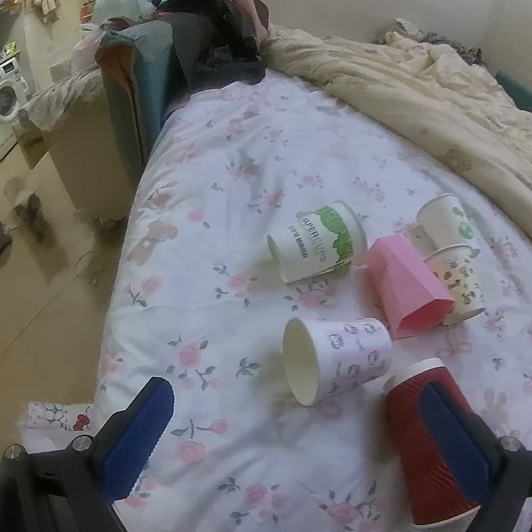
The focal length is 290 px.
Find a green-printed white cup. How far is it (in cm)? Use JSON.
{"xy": [317, 241], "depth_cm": 26.0}
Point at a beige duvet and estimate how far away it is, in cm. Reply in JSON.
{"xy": [506, 118], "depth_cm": 60.8}
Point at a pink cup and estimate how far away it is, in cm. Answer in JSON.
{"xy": [407, 283], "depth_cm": 25.4}
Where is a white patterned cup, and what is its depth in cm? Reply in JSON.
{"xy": [334, 356], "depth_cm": 19.5}
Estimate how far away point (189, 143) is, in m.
0.378
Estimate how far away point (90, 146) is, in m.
0.533
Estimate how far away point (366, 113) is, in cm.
55.2
